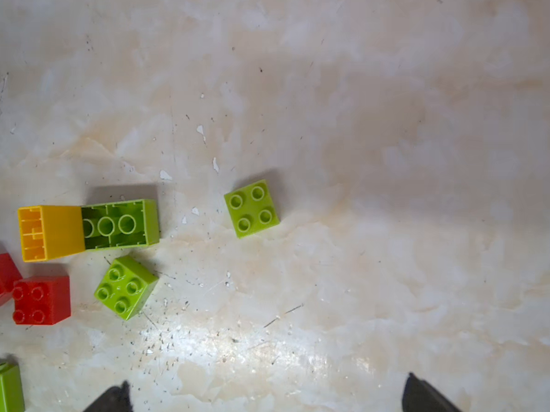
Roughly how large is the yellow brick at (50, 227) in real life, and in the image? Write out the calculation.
Physical size ≈ 3.1 cm
Endpoints: (48, 206), (54, 258)
Apparent size = √((54 − 48)² + (258 − 206)²) = 52 px
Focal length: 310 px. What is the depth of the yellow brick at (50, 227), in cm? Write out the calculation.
Distance = focal length × physical size ÷ apparent size = 310 × 3.1 ÷ 52 = 18.5 cm
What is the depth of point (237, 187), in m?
0.239
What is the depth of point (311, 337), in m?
0.238
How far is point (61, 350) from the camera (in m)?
0.258
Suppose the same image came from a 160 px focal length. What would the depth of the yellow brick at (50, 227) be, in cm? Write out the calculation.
Distance = focal length × physical size ÷ apparent size = 160 × 3.1 ÷ 52 = 9.5 cm
